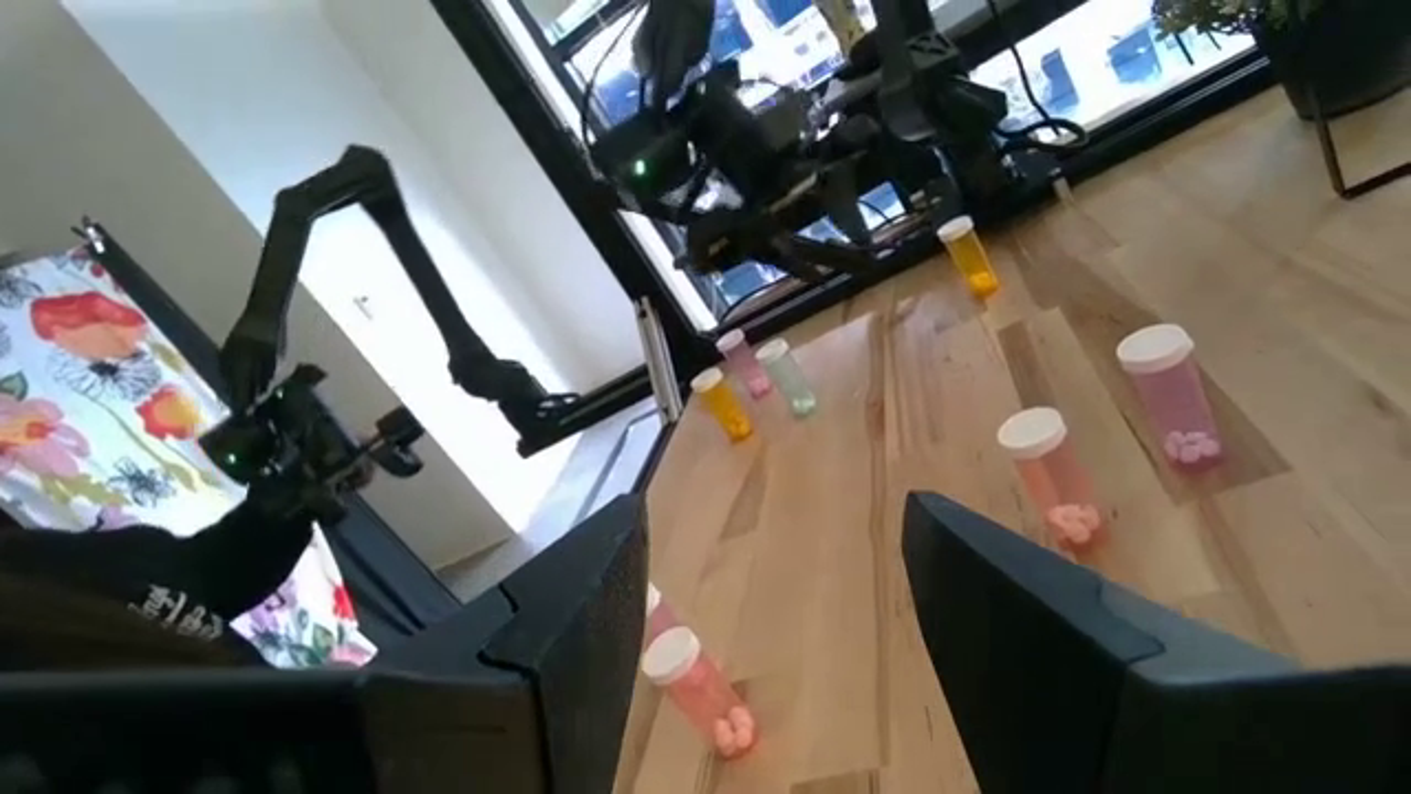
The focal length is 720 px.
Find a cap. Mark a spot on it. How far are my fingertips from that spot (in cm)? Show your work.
Where the fingertips would meet: at (790, 520), depth ≈ 10.9 cm
Cap: at (673, 651), depth ≈ 31.1 cm
Ahead = object depth - fingertip depth = 31.1 - 10.9 = 20.2 cm
Right of the fingertips ≈ -3.1 cm
Down from the fingertips ≈ 9.2 cm
Total distance = sqrt(ahead^2 + right^2 + down^2) = sqrt(20.2^2 + (-3.1)^2 + 9.2^2) = 22.4 cm
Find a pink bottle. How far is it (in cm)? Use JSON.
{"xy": [1158, 349], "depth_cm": 29.6}
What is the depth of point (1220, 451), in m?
0.31
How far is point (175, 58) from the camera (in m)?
2.68
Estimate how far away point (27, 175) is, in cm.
254.2
